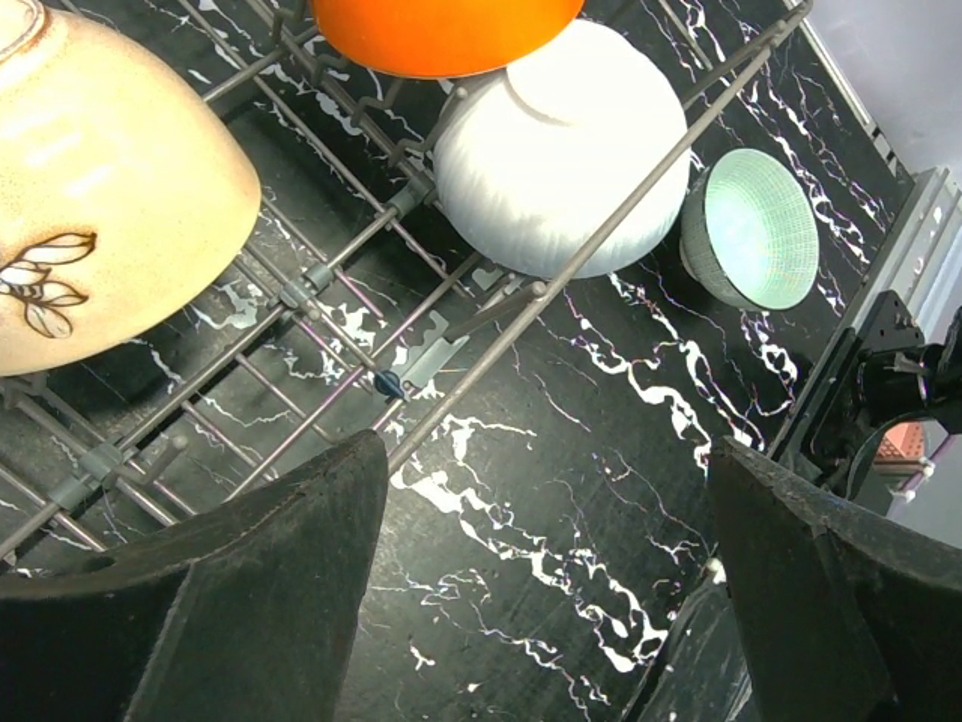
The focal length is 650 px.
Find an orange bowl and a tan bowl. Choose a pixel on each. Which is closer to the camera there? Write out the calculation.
Orange bowl: pixel (414, 38), depth ≈ 24.3 cm
Tan bowl: pixel (95, 191), depth ≈ 16.5 cm
Depths: 16.5 < 24.3
Closer to the camera: tan bowl
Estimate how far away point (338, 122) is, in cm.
34.8
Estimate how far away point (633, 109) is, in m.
0.257
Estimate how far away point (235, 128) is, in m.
0.319
